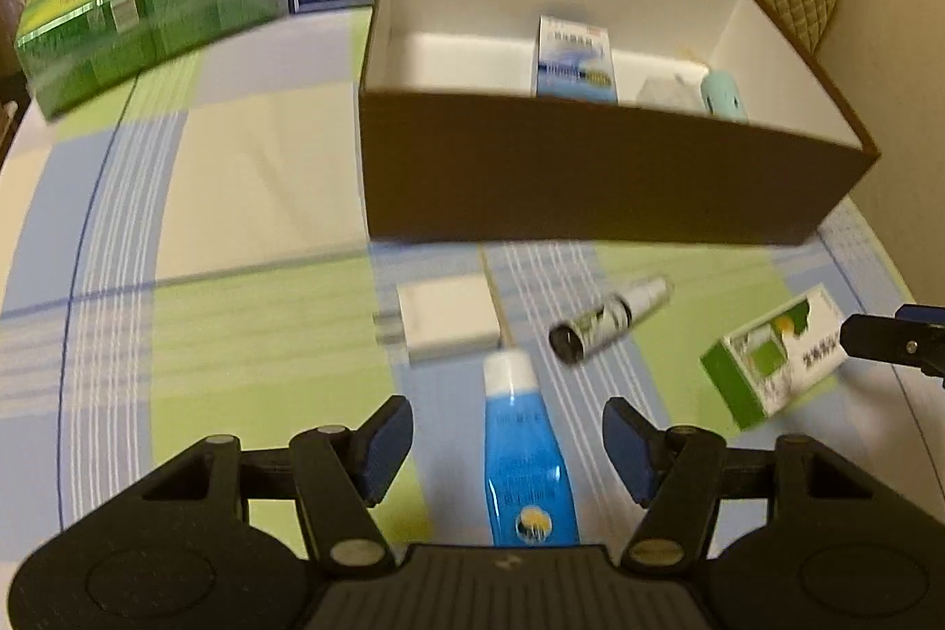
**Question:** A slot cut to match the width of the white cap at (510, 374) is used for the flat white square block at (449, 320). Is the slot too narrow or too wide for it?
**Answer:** too narrow

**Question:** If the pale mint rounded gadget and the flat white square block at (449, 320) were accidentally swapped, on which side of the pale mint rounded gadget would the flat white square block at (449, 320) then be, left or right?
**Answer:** right

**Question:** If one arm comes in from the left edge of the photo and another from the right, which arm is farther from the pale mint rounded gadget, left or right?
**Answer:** left

